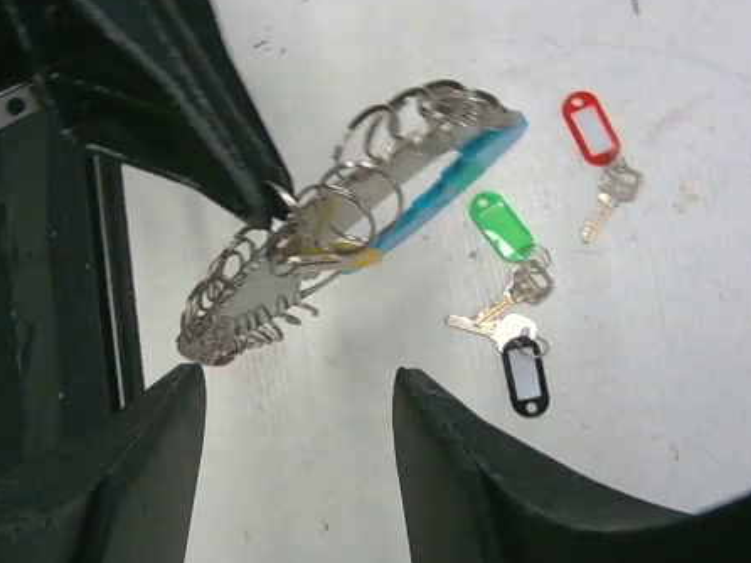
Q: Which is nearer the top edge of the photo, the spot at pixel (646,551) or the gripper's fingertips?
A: the gripper's fingertips
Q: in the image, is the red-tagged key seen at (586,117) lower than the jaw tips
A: no
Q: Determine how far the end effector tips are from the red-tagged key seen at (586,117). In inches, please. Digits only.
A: 13.2
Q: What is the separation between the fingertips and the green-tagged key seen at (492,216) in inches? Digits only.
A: 11.4
